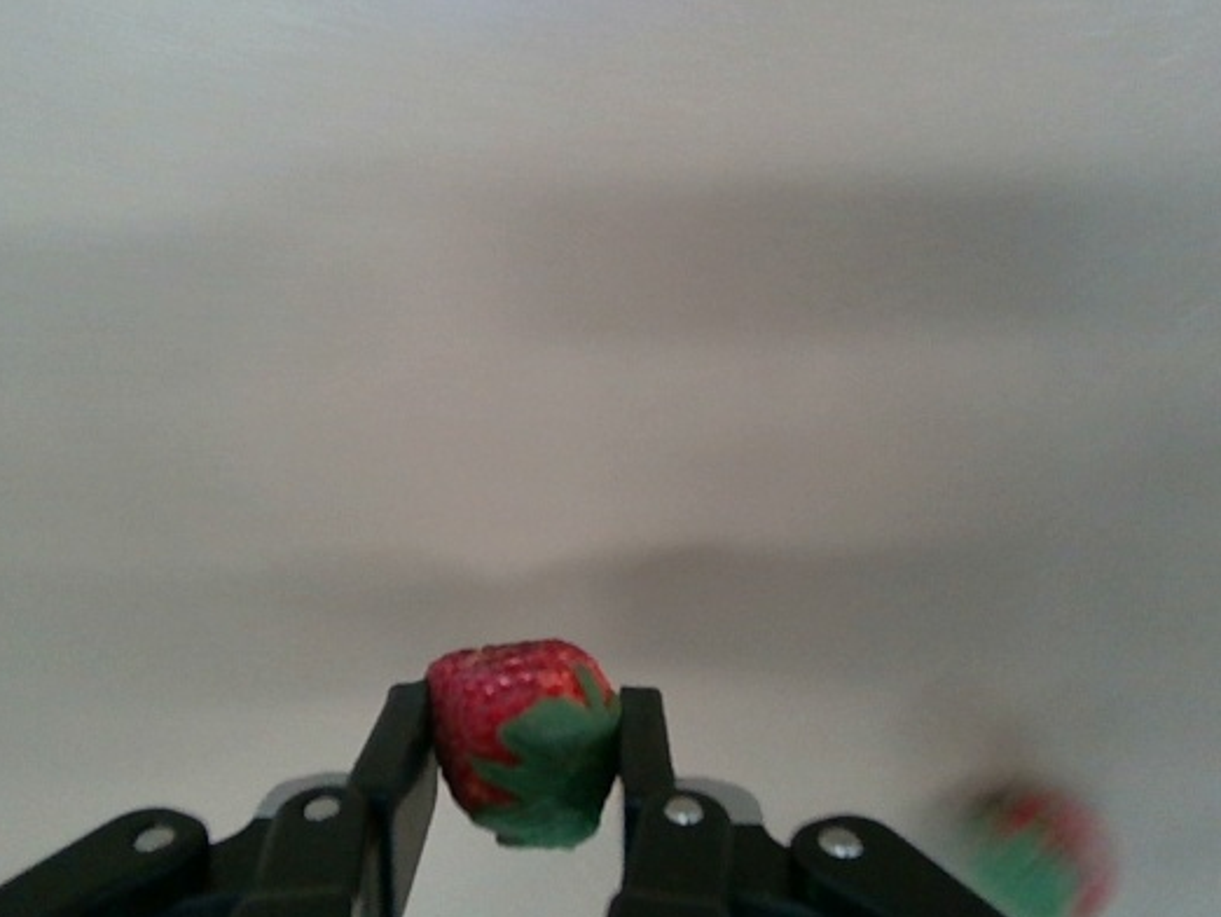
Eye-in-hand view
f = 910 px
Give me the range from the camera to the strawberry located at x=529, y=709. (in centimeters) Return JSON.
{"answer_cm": 13.8}

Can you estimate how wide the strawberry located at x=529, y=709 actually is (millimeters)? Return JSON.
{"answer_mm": 29}

